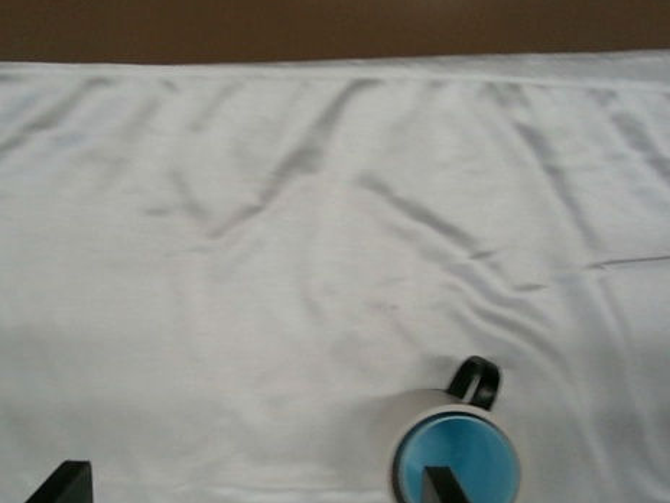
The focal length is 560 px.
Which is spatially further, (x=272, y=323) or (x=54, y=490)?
(x=272, y=323)

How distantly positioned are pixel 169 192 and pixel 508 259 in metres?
0.284

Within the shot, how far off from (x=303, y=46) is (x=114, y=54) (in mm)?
159

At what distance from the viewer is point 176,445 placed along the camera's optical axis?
445mm

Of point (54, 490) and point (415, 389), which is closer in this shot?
point (54, 490)

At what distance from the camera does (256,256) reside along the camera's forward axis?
1.502 feet

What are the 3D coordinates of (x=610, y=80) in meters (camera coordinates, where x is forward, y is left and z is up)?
(0.481, -0.224, 0.140)

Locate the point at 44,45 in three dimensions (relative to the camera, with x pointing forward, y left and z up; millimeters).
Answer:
(461, 246, 174)

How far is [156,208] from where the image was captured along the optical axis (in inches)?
17.97

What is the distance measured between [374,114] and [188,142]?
155 millimetres

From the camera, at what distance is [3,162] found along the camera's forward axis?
0.452 metres

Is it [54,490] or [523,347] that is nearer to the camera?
[54,490]

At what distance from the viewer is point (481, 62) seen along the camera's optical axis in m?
0.477

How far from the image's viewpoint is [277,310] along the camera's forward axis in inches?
17.96

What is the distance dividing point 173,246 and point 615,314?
36.5 cm

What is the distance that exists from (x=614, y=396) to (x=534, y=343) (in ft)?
0.254

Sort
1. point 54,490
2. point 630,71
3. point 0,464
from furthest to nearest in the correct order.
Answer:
point 630,71
point 0,464
point 54,490

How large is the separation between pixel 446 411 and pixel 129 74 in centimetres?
36.4

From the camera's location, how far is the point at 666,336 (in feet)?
1.538

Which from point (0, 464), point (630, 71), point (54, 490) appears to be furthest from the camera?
point (630, 71)

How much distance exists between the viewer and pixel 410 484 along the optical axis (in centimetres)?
37.4

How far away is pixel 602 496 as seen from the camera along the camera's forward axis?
45.9cm

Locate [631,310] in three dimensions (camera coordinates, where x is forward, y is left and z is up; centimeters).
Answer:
(46.9, -24.0, -4.8)
